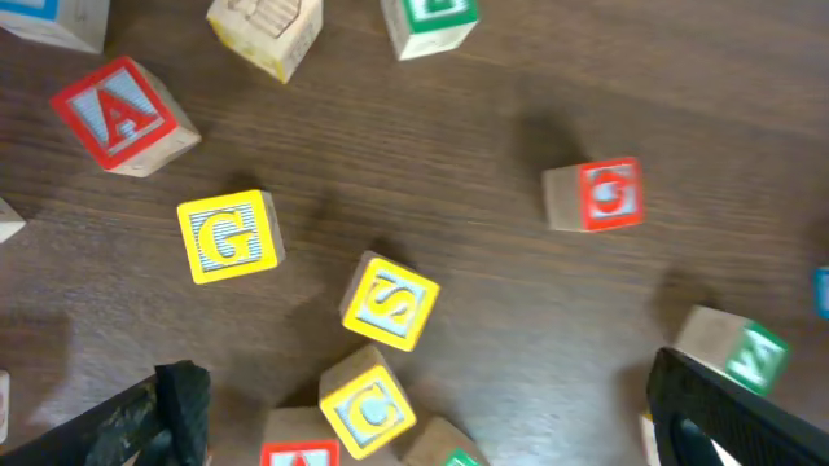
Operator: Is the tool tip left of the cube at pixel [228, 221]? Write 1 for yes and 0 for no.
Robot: 0
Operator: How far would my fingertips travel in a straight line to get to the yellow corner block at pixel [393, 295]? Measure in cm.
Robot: 7.5
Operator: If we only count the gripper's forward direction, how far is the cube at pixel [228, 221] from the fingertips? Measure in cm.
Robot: 7.1
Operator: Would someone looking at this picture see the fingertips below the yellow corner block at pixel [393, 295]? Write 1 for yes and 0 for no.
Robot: 1
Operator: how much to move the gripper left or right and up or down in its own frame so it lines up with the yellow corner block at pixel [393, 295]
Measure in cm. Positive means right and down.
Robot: -0.8, 2.5
